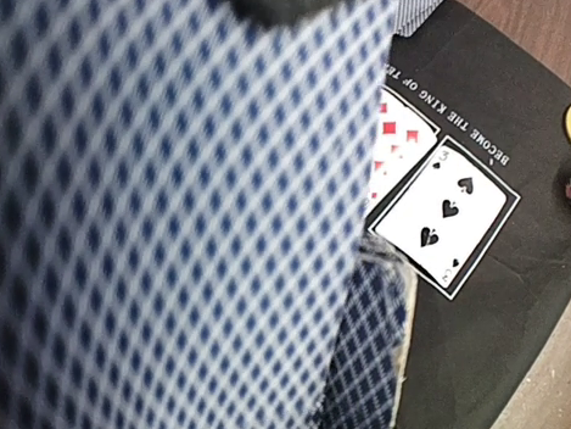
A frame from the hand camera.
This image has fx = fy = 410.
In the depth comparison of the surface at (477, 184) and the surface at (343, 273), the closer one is the surface at (343, 273).
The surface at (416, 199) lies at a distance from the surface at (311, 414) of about 21.9 cm.
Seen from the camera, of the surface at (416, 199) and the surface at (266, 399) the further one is the surface at (416, 199).
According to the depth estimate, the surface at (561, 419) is 21.7 cm from the camera.
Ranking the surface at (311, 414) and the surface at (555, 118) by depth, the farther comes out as the surface at (555, 118).
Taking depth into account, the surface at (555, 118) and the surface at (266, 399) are 33.5 cm apart.
